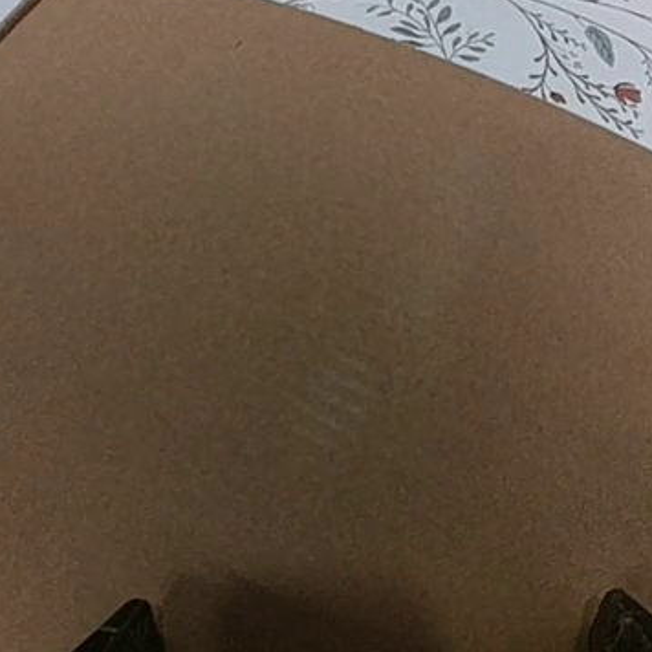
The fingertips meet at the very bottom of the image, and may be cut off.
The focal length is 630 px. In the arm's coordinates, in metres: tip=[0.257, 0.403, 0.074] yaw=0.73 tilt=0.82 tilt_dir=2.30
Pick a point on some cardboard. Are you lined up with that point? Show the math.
Cardboard: at (240, 315)
Spot straight below the gripper: (374, 630)
Offset right in the image ≈ -0.024 m
Offset up in the image ≈ 0.058 m
Image right, in the arm's axes = (cos(yaw), sin(yaw)) = (cos(0.73), sin(0.73)) = (0.745, 0.667)
Image up, in the arm's axes = (-sin(yaw), cos(yaw)) = (-0.667, 0.745)
Move = offset right × image right + offset up × image up = -0.024 × (0.745, 0.667) + 0.058 × (-0.667, 0.745) = (-0.057, 0.027) m
Target = tip + move = (0.257, 0.403) + (-0.057, 0.027) = (0.200, 0.430) m
Distance to move = √((-0.057)² + 0.027²) = 0.063 m
Lined up (within 0.02 m)? 0.063 ≥ 0.02, so no
